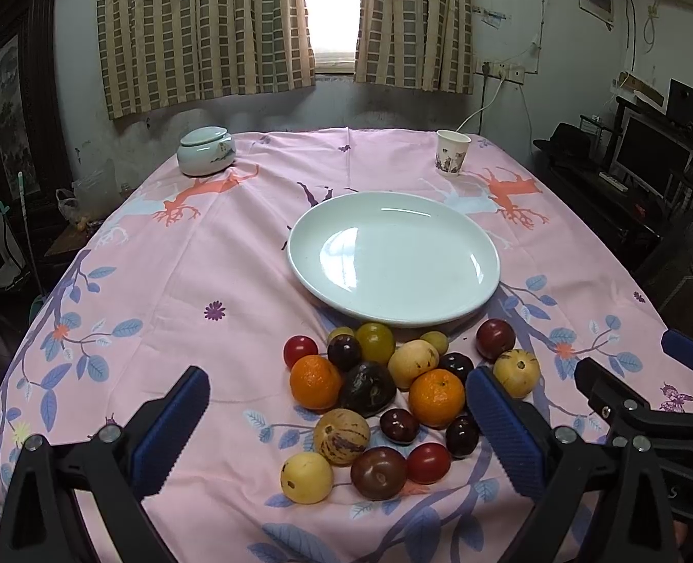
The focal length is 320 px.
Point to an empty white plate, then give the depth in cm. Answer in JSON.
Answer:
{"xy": [388, 255], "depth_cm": 39.4}

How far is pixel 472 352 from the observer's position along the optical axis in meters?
0.293

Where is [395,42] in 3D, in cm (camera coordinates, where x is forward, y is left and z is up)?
(87.8, -18.3, 84.6)

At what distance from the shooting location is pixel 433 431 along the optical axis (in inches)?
8.99

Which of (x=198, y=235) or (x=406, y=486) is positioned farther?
(x=198, y=235)

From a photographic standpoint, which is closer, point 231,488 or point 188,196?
point 231,488

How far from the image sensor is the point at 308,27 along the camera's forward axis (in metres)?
0.895

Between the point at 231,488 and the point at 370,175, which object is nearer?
the point at 231,488

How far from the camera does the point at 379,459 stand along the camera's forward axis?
0.187 meters

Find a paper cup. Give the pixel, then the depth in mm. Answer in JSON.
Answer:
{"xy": [452, 153], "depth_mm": 561}

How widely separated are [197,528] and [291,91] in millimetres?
1335

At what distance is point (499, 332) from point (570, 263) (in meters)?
0.237

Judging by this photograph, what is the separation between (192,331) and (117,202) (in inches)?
41.66

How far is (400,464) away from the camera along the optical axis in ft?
0.607

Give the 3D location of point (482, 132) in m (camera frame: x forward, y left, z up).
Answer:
(1.207, -0.613, 0.664)

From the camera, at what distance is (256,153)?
679 millimetres

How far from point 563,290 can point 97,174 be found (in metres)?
1.303

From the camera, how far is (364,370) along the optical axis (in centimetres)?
23.6

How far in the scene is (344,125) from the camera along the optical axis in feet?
3.964

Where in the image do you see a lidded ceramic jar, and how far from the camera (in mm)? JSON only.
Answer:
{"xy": [206, 151], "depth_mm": 573}
